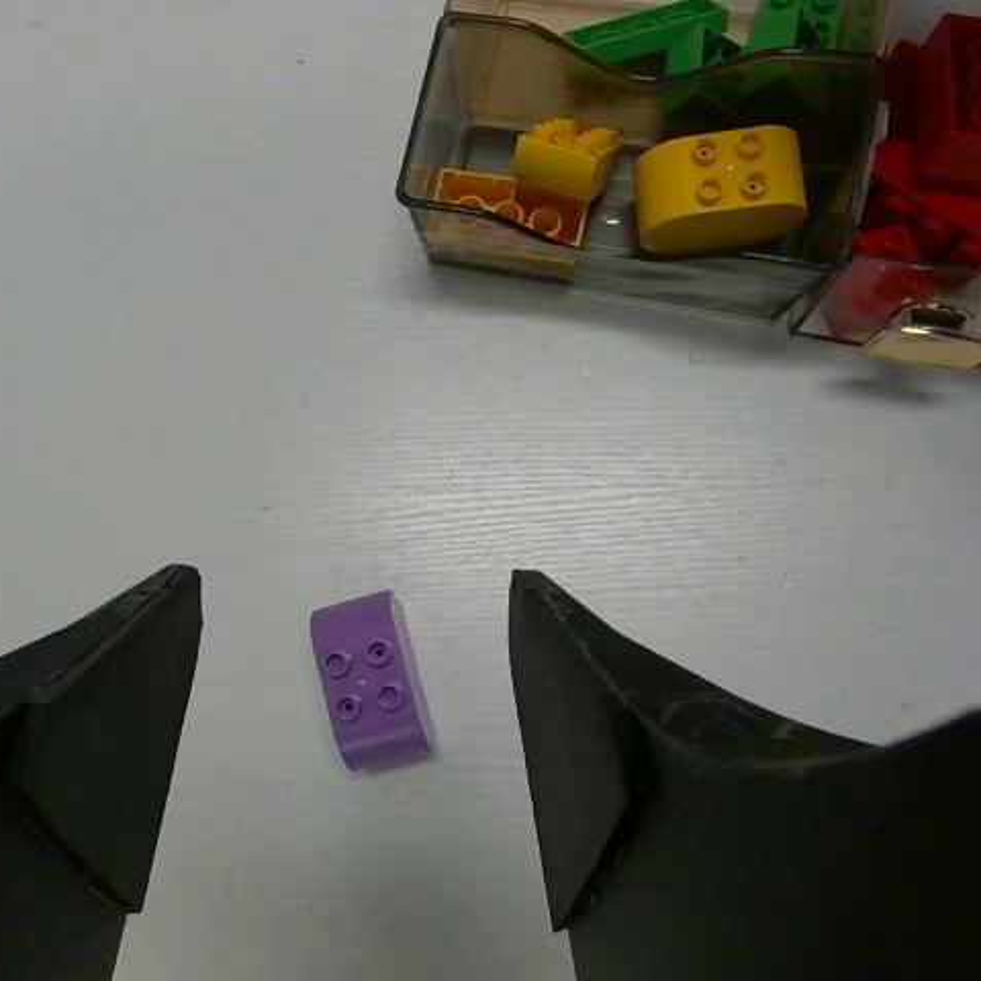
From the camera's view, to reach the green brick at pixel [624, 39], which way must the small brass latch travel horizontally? left
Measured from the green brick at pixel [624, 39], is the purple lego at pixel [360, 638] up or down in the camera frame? down
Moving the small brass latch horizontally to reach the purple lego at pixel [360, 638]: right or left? left
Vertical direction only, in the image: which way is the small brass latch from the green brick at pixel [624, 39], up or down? down
